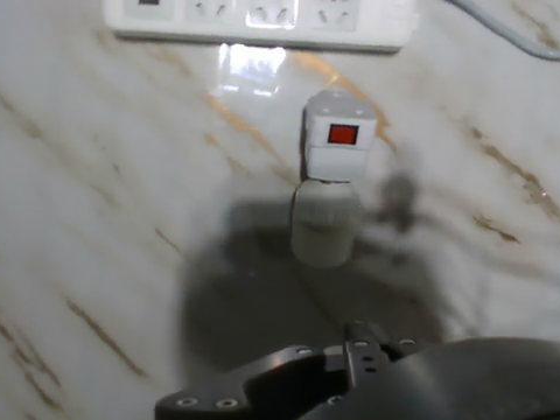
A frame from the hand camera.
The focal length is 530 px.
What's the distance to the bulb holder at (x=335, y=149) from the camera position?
344 millimetres

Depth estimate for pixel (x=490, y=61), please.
404 millimetres

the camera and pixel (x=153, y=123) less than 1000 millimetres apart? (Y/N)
Y

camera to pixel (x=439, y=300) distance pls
440 millimetres

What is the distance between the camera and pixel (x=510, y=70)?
406 millimetres

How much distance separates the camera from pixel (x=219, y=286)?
429 millimetres

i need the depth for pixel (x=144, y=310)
430 millimetres

